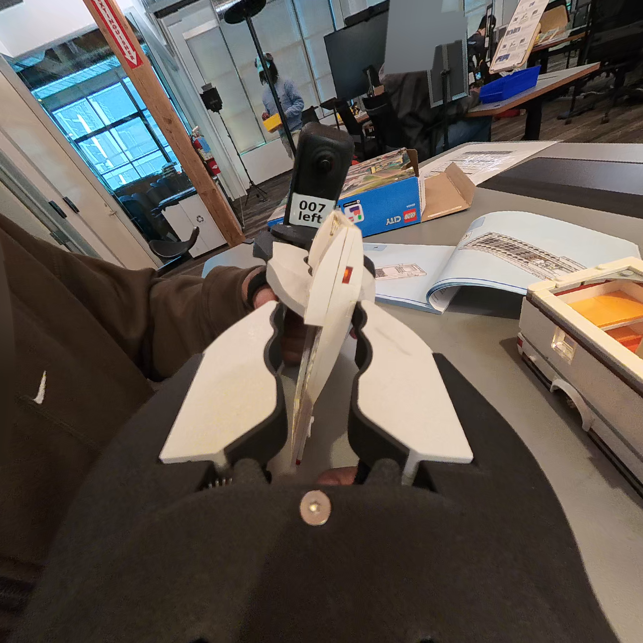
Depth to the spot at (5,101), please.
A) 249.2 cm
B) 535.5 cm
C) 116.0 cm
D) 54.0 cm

A)

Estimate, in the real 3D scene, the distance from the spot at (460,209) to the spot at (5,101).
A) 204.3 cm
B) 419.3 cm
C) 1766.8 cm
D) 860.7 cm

B)

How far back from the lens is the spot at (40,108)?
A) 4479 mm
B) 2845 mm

B)

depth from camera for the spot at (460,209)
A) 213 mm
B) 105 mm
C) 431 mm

C)

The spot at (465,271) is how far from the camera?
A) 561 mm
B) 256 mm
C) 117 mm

B)

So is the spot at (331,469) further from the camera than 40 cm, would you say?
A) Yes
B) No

B)

